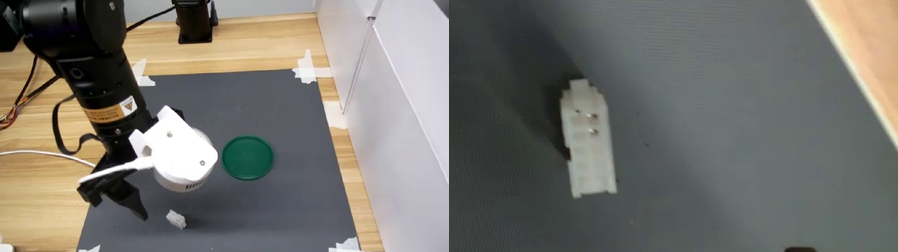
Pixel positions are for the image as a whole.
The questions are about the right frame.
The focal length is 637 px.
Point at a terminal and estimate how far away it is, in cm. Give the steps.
Location: (588, 140)
Endpoints: (580, 79), (593, 193)
Size in pixels = √((593 − 580)² + (193 − 79)²) = 115 px
Real size ≈ 3.3 cm
Distance = focal length × real size ÷ size in pixels = 637 × 3.3 ÷ 115 = 18.3 cm
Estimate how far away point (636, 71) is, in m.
0.188
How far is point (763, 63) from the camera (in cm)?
19.1
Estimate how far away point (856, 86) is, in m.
0.195
